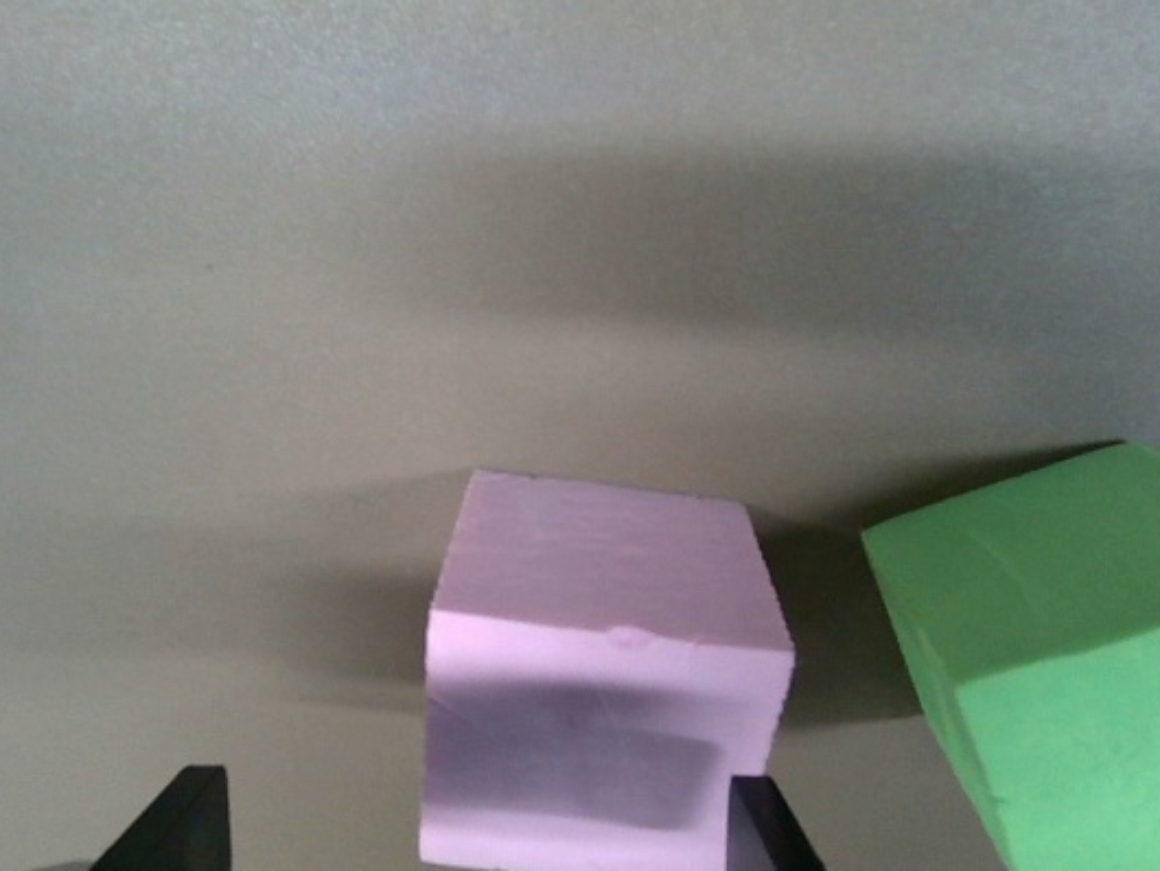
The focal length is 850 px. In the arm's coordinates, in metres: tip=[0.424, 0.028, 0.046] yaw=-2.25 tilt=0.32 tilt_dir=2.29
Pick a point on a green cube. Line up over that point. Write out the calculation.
Green cube: pixel (1058, 596)
Where the gripper would land: (478, 818)
Gap right in the image: about 0.105 m
Gap up in the image: about 0.045 m
Image right, in the arm's axes = (cos(yaw), sin(yaw)) = (cos(-2.25), sin(-2.25)) = (-0.628, -0.778)
Image up, in the arm's axes = (-sin(yaw), cos(yaw)) = (0.778, -0.628)
Move = gap right * image right + gap up * image up = 0.105 * (-0.628, -0.778) + 0.045 * (0.778, -0.628) = (-0.031, -0.110) m
Goal = tip + move = (0.424, 0.028) + (-0.031, -0.110) = (0.393, -0.082) m
Distance to move = sqrt((-0.031)^2 + (-0.110)^2) = 0.114 m
Lined up already (within 0.02 m)? 0.114 >= 0.02, so no
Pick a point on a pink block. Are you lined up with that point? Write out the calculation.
Pink block: pixel (609, 651)
Where the gripper would land: (478, 818)
Gap right in the image: about 0.024 m
Gap up in the image: about 0.041 m
Image right, in the arm's axes = (cos(yaw), sin(yaw)) = (cos(-2.25), sin(-2.25)) = (-0.628, -0.778)
Image up, in the arm's axes = (-sin(yaw), cos(yaw)) = (0.778, -0.628)
Move = gap right * image right + gap up * image up = 0.024 * (-0.628, -0.778) + 0.041 * (0.778, -0.628) = (0.017, -0.044) m
Goal = tip + move = (0.424, 0.028) + (0.017, -0.044) = (0.441, -0.016) m
Distance to move = sqrt(0.017^2 + (-0.044)^2) = 0.047 m
Lined up (within 0.02 m)? 0.047 >= 0.02, so no
